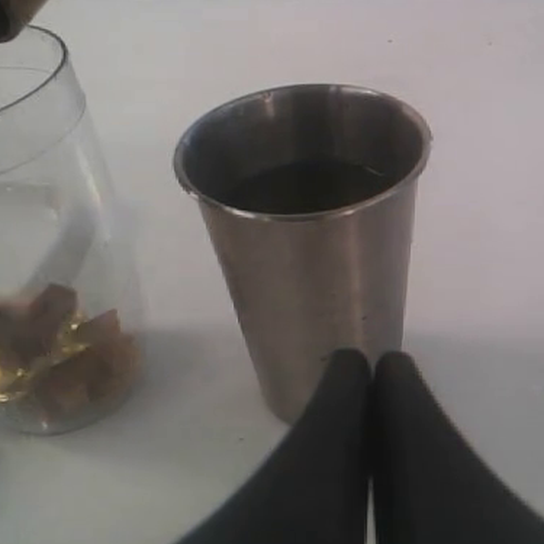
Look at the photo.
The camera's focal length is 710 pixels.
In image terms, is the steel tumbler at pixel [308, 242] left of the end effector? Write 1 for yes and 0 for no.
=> 1
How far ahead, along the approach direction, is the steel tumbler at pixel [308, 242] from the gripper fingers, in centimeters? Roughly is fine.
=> ~11 cm
